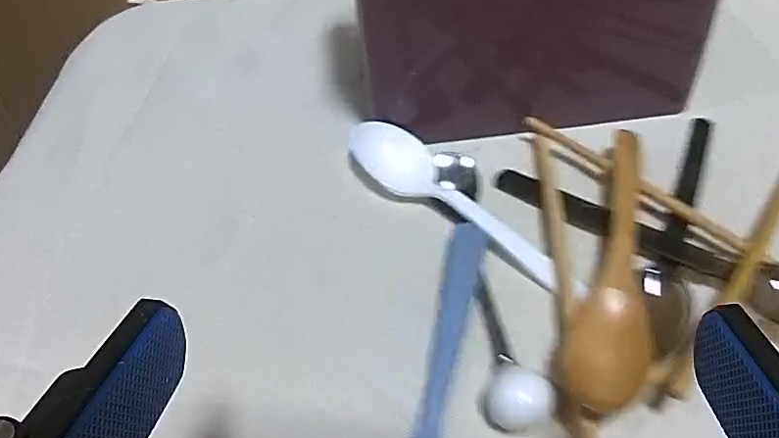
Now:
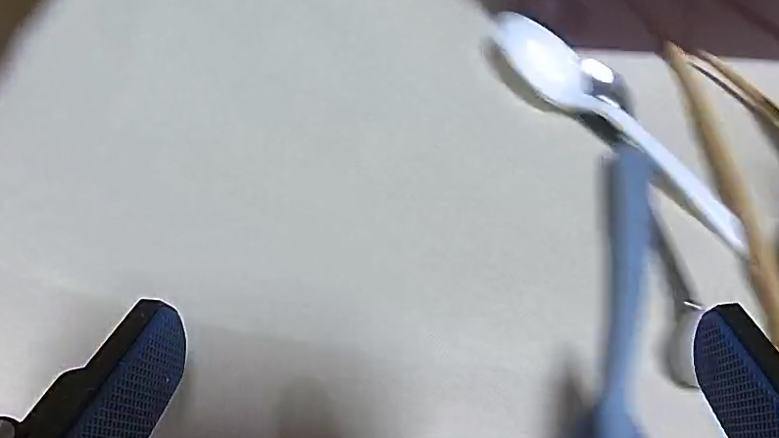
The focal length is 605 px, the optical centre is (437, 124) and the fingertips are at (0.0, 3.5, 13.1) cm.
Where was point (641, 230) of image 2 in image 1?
[467, 295]
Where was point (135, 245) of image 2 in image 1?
[81, 331]
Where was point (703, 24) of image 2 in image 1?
[575, 95]
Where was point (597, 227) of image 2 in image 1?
[428, 296]
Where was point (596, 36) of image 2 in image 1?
[455, 127]
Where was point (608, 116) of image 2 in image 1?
[447, 199]
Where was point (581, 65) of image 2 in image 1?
[431, 157]
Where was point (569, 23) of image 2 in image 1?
[429, 119]
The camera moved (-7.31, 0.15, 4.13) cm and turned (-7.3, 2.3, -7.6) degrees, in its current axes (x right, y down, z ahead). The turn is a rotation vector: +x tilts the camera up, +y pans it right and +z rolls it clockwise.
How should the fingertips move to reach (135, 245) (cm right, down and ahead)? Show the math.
Same point in image 1: (81, 331)
Lens distortion: too large to triangulate
Depth by eye ≈ 16.5 cm
Right of the camera ≈ -9.2 cm
Down from the camera ≈ 3.7 cm
From the fingertips = (right, down, depth) − fingertips = (-9.2, 3.7, 16.5) − (0.0, 3.5, 13.1) = (-9.2, 0.2, 3.4) cm
Between the fingers? no
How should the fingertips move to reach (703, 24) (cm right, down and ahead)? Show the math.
Same point in image 1: (575, 95)
Lens distortion: too large to triangulate
Depth by eye ≈ 25.8 cm
Right of the camera ≈ 12.3 cm
Down from the camera ≈ -4.6 cm
From the fingertips = (right, down, depth) − fingertips = (12.3, -4.6, 25.8) − (0.0, 3.5, 13.1) = (12.3, -8.1, 12.7) cm
Between the fingers? no
